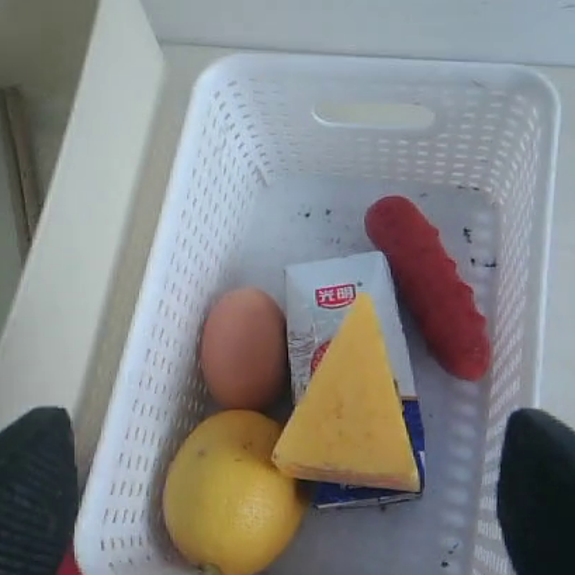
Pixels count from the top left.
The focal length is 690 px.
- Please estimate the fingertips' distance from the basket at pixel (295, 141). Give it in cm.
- 24.2 cm.
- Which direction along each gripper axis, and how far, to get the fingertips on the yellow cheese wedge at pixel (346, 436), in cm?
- It's 2.1 cm right, 6.5 cm down and 10.2 cm forward.
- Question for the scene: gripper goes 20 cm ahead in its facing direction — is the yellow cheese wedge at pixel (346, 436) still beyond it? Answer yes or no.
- no
